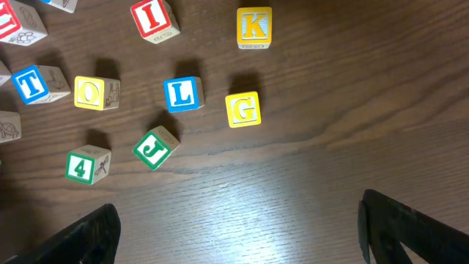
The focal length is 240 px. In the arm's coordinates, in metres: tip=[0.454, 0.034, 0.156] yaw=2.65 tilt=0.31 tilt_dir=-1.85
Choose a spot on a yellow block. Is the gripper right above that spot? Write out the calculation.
Yellow block: pixel (243, 109)
Where the gripper would land: (243, 143)
Offset right in the picture: about 0.001 m
Offset up in the picture: about 0.038 m
Picture right, in the arm's axes = (cos(yaw), sin(yaw)) = (cos(2.65), sin(2.65)) = (-0.882, 0.472)
Picture up, in the arm's axes = (-sin(yaw), cos(yaw)) = (-0.472, -0.882)
Move = offset right * picture right + offset up * picture up = 0.001 * (-0.882, 0.472) + 0.038 * (-0.472, -0.882) = (-0.019, -0.033) m
Goal = tip + move = (0.454, 0.034) + (-0.019, -0.033) = (0.435, 0.001) m
Distance to move = sqrt((-0.019)^2 + (-0.033)^2) = 0.038 m
Lined up (within 0.02 m)? 0.038 >= 0.02, so no
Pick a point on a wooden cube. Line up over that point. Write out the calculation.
Wooden cube: pixel (89, 160)
Where the gripper would land: (243, 143)
Offset right in the picture: about -0.155 m
Offset up in the picture: about -0.014 m
Picture right, in the arm's axes = (cos(yaw), sin(yaw)) = (cos(2.65), sin(2.65)) = (-0.882, 0.472)
Picture up, in the arm's axes = (-sin(yaw), cos(yaw)) = (-0.472, -0.882)
Move = offset right * picture right + offset up * picture up = -0.155 * (-0.882, 0.472) + (-0.014) * (-0.472, -0.882) = (0.143, -0.061) m
Goal = tip + move = (0.454, 0.034) + (0.143, -0.061) = (0.597, -0.027) m
Distance to move = sqrt(0.143^2 + (-0.061)^2) = 0.155 m
Lined up before the move (within 0.02 m)? 0.155 >= 0.02, so no
